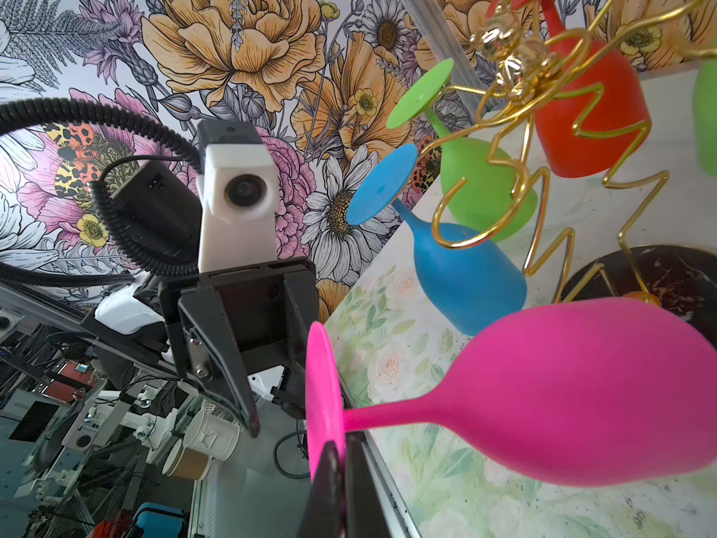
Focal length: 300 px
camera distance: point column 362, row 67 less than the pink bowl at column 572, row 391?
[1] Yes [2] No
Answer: [2]
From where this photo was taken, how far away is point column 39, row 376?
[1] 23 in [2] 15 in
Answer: [1]
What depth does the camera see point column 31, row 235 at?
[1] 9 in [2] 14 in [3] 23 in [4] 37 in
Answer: [3]
